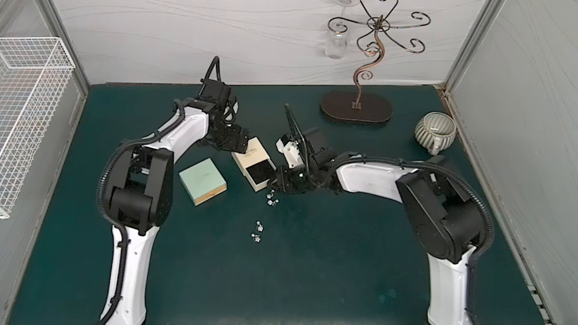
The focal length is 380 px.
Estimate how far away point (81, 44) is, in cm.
113.9
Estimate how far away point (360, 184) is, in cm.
68.7
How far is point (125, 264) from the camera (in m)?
0.618
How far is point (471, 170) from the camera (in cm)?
105.7
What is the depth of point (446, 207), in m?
0.562
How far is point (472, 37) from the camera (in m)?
1.111
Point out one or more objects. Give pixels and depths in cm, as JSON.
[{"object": "clear glass on stand", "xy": [336, 35], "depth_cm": 105.4}, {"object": "mint green jewelry box", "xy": [204, 180], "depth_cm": 97.7}, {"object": "white wire basket", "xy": [9, 94], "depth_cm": 77.2}, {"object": "grey ribbed ceramic ornament", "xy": [436, 130], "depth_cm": 111.1}, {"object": "black metal jewelry stand", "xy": [356, 106], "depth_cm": 116.9}]
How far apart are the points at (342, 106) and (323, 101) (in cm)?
6.1
